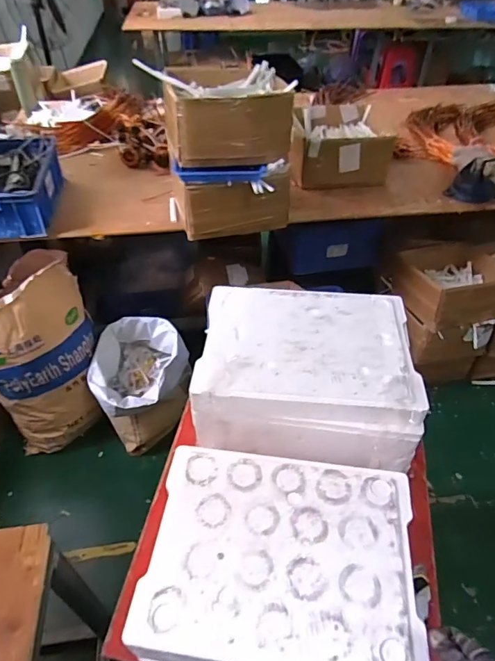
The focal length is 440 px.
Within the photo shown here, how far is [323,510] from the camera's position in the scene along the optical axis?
67.3 centimetres

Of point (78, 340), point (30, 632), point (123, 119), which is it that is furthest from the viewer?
point (123, 119)

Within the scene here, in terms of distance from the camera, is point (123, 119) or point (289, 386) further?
point (123, 119)

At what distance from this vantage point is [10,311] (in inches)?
50.76

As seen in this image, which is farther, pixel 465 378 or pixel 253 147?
pixel 465 378

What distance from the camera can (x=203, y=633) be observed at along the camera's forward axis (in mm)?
563

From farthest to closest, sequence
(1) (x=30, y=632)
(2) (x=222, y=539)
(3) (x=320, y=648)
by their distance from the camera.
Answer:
(1) (x=30, y=632) > (2) (x=222, y=539) > (3) (x=320, y=648)

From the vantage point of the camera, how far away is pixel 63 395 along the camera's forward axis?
1.540 metres

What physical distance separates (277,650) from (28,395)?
1206 mm

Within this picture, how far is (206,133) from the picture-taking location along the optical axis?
3.723 feet

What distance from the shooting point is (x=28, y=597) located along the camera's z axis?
75.9cm

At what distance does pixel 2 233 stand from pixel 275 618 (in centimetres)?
121.8

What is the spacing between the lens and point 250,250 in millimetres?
2147

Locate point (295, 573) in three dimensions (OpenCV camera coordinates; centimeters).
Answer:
(6.6, 33.4, 61.0)

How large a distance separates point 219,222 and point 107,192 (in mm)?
486

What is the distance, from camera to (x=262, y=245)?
207.1cm

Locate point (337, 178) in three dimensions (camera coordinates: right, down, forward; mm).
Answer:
(308, -516, 1523)

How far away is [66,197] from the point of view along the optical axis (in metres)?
1.491

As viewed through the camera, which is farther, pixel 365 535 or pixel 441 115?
pixel 441 115

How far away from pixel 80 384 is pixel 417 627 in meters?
1.275

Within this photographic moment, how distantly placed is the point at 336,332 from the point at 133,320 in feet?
3.236

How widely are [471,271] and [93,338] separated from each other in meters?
1.454

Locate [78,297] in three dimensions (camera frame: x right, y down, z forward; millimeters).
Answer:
(-559, -110, 1476)
